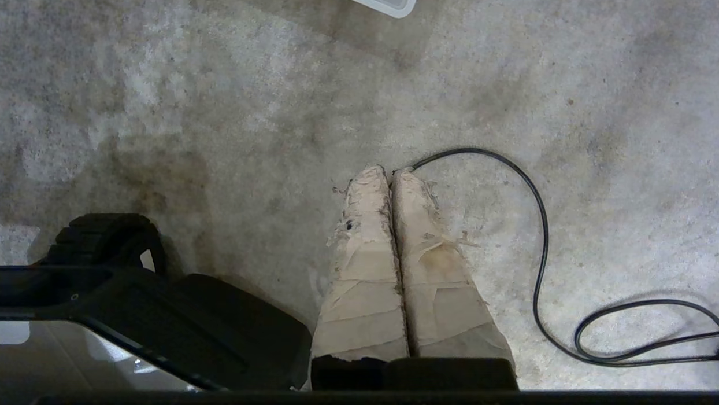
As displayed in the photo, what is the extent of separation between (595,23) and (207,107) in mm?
447

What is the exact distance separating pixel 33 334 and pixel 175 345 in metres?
0.092

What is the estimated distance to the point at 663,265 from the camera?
489 mm

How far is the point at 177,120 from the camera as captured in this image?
1.467 feet

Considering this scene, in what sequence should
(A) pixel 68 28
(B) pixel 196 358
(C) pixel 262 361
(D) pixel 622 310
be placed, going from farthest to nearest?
(D) pixel 622 310, (A) pixel 68 28, (C) pixel 262 361, (B) pixel 196 358

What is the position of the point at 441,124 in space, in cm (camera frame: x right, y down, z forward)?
(9.6, -9.2, 43.7)

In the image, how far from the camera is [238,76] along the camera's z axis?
1.405 feet

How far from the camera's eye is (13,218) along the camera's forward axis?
0.498 m

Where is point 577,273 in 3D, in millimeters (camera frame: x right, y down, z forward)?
(292, 96, 495)

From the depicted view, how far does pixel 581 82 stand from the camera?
1.366 feet

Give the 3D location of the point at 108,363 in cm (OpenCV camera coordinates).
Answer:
(-18.2, 11.6, 26.3)

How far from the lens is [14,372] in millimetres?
268

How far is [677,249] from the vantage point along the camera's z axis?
48.2 cm

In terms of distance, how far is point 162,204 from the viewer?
1.581 ft

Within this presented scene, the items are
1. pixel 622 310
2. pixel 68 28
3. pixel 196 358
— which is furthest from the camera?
pixel 622 310

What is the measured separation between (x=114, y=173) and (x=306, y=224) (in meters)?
0.255

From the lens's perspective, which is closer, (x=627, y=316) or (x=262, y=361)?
(x=262, y=361)

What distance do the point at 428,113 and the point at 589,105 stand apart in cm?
18.4

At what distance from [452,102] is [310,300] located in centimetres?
32.2

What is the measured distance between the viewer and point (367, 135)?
44.5 centimetres

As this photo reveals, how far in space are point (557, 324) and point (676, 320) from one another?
0.166 metres

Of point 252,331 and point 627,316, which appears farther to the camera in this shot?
point 627,316

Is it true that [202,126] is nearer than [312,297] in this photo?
Yes
